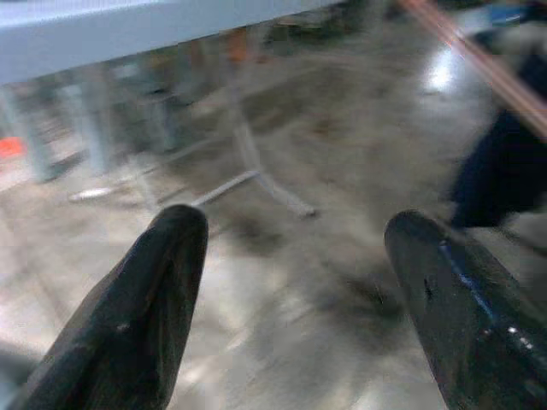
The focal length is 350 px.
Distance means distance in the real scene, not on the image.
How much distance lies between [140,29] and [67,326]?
1.146 feet

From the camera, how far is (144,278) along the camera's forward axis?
0.062 m

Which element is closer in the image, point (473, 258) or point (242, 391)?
point (473, 258)

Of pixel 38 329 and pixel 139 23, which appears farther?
pixel 38 329

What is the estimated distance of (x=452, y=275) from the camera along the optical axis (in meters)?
0.067

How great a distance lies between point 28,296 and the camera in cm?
92.2

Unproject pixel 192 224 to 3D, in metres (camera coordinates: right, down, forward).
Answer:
(-0.022, 0.005, 0.090)

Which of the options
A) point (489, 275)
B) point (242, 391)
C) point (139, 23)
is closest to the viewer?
point (489, 275)

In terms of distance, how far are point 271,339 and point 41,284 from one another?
64.7 cm

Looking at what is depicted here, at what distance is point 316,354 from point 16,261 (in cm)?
88.1

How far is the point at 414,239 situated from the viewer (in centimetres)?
8.5

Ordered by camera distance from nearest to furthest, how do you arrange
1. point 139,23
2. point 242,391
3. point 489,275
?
point 489,275 → point 139,23 → point 242,391

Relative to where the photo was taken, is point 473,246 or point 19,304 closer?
point 473,246

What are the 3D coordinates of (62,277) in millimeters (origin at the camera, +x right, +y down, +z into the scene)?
(-596, 206, 962)

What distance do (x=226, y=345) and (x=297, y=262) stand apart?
30.0 centimetres

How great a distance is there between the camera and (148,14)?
13.14 inches

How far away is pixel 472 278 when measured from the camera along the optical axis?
2.49 inches

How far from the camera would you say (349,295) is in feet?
3.121

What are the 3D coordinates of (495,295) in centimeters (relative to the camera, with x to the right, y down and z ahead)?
(3.7, 1.6, 5.9)

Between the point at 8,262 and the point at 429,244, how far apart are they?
4.011 feet

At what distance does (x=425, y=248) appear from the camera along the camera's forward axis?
0.078 metres

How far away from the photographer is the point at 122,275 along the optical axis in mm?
63

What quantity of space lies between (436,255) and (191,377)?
0.867m
